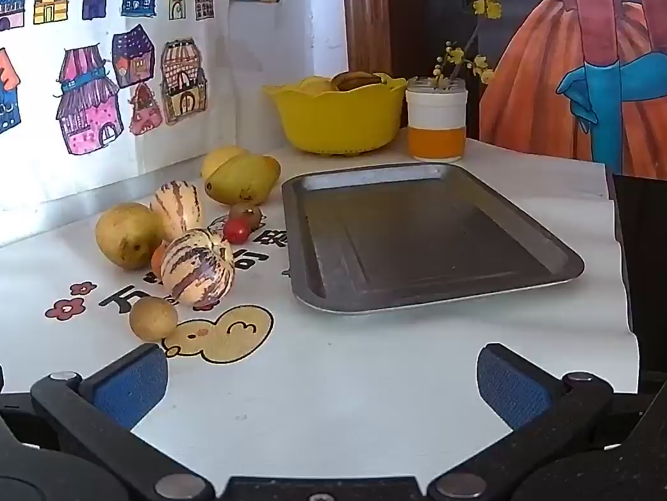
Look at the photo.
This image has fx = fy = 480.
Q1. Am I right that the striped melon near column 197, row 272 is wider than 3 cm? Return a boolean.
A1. True

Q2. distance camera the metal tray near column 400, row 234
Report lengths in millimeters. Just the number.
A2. 409

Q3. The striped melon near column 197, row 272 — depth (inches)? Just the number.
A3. 11.3

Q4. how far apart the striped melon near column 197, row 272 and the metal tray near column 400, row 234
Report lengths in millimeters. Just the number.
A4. 190

